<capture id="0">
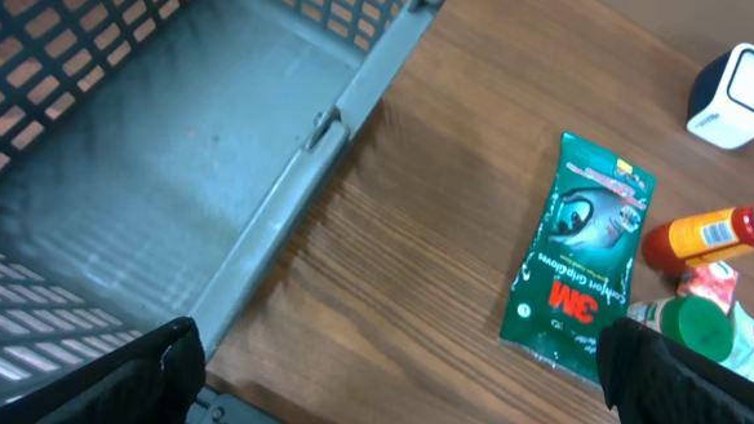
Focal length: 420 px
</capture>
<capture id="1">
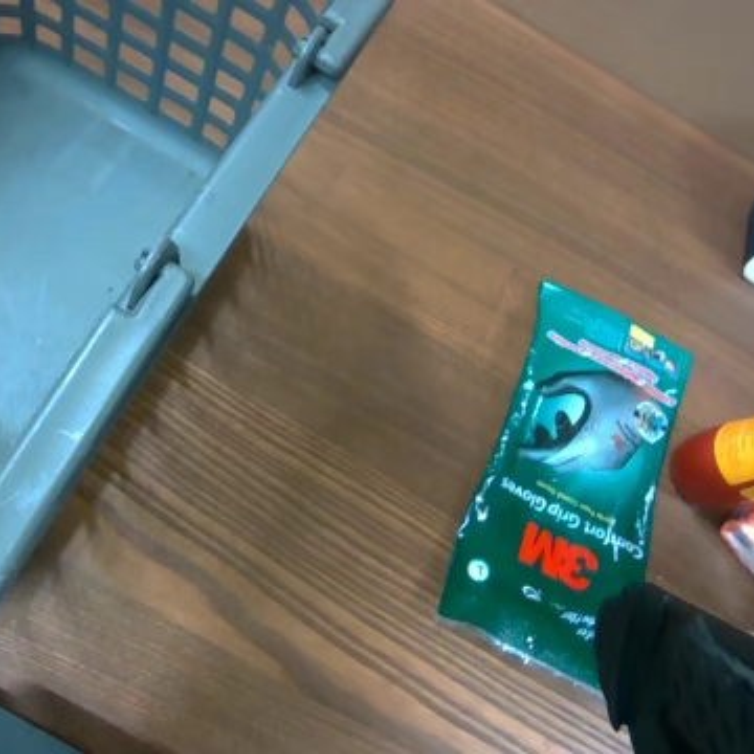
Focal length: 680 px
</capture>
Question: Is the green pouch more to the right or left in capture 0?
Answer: right

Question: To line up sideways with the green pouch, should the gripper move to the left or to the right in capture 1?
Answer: right

